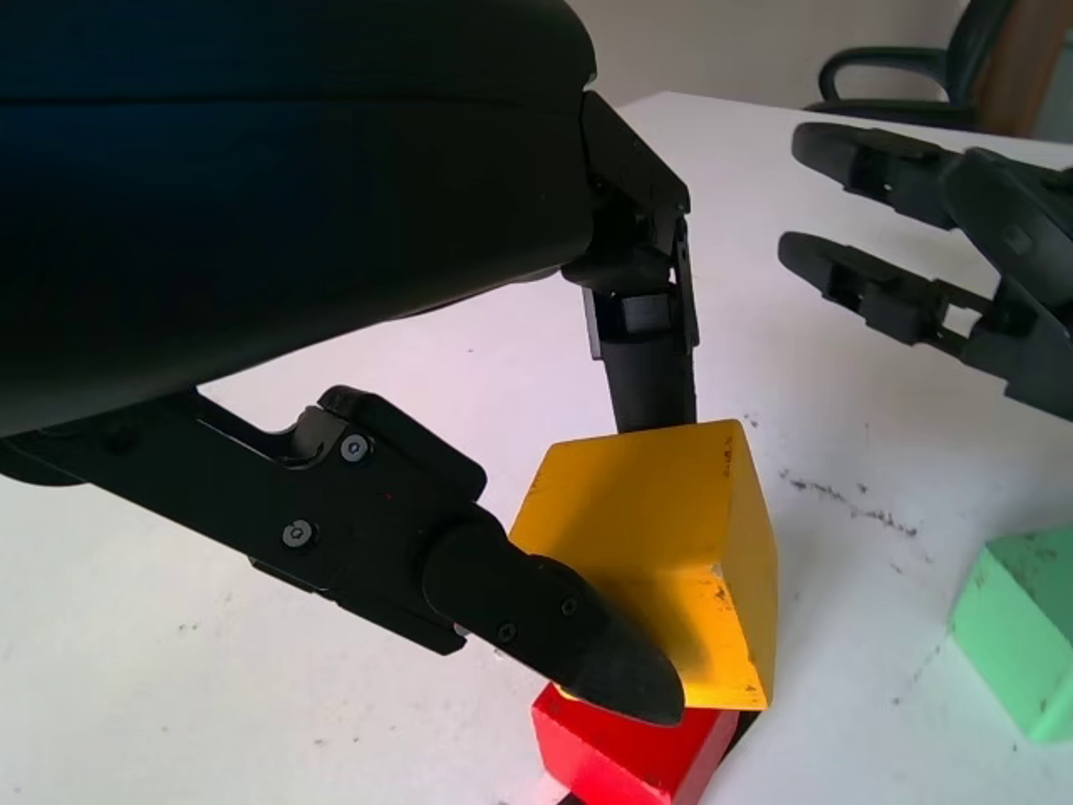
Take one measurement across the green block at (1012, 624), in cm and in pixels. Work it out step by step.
Real size: about 5.4 cm
Endpoints: (1012, 537), (1012, 718)
Apparent size = 718 - 537 = 181 px
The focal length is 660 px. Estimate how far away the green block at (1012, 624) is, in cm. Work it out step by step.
Depth = focal length * real size / apparent size = 660 * 5.4 / 181 = 19.7 cm
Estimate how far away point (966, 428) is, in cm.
29.3
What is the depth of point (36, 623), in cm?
30.8
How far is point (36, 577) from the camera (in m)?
0.331
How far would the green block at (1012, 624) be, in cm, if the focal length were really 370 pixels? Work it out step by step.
Depth = focal length * real size / apparent size = 370 * 5.4 / 181 = 11.0 cm
